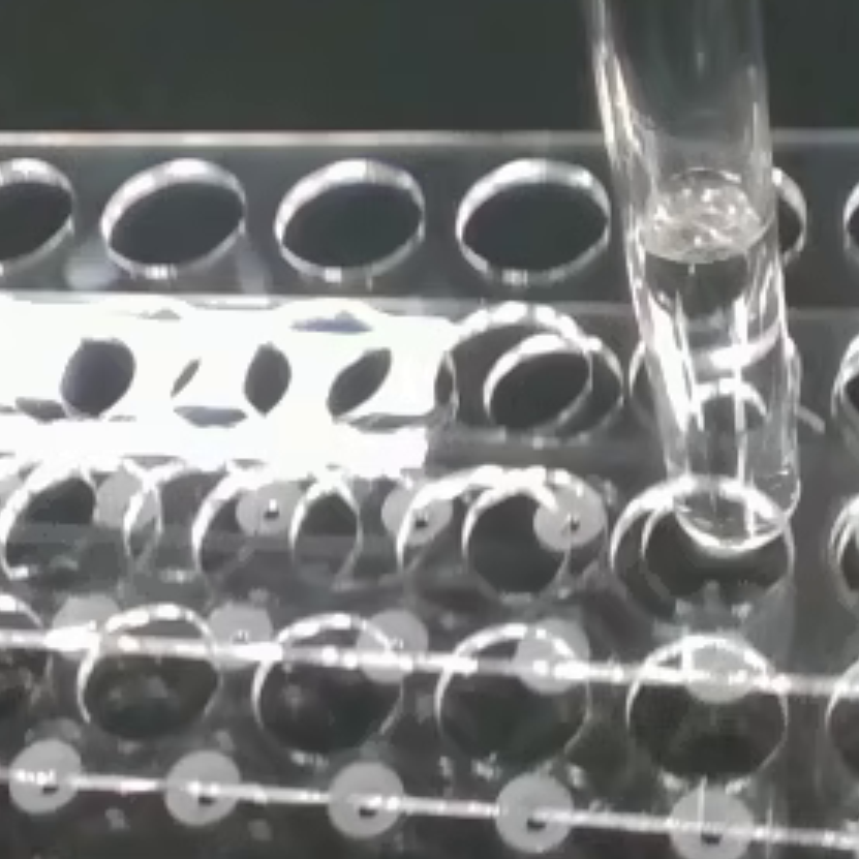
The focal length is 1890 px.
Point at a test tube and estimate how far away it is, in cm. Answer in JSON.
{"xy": [671, 41], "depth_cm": 19.0}
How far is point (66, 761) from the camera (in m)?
0.255
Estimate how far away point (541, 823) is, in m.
0.260
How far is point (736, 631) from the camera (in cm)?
23.4
